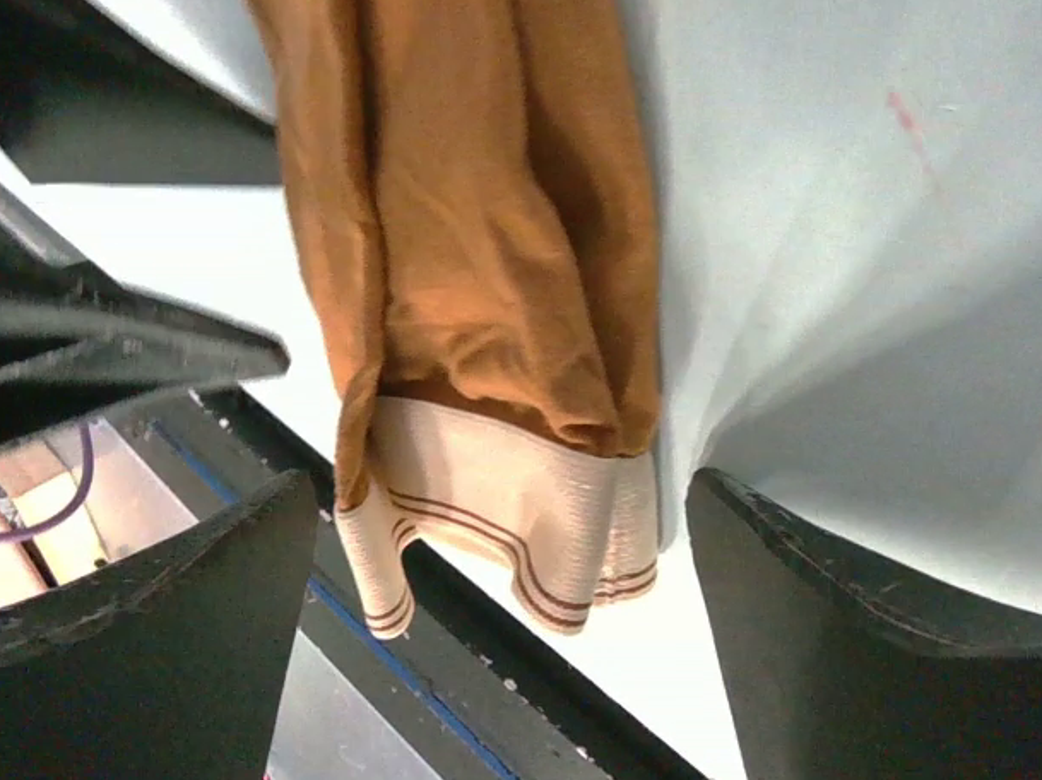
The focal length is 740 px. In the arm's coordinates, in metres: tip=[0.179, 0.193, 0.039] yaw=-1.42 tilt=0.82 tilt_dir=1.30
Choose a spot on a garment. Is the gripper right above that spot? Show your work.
Garment: at (464, 170)
Going straight down, the gripper lands at: (504, 479)
Gap right in the picture ≈ -0.006 m
Gap up in the picture ≈ 0.063 m
Picture right, in the arm's axes = (cos(yaw), sin(yaw)) = (cos(-1.42), sin(-1.42)) = (0.150, -0.989)
Picture up, in the arm's axes = (-sin(yaw), cos(yaw)) = (0.989, 0.150)
Move = gap right · picture right + gap up · picture up = -0.006 · (0.150, -0.989) + 0.063 · (0.989, 0.150) = (0.061, 0.015) m
Target = tip + move = (0.179, 0.193) + (0.061, 0.015) = (0.240, 0.208) m
Distance to move = √(0.061² + 0.015²) = 0.063 m
Lined up (within 0.02 m)? 0.063 ≥ 0.02, so no
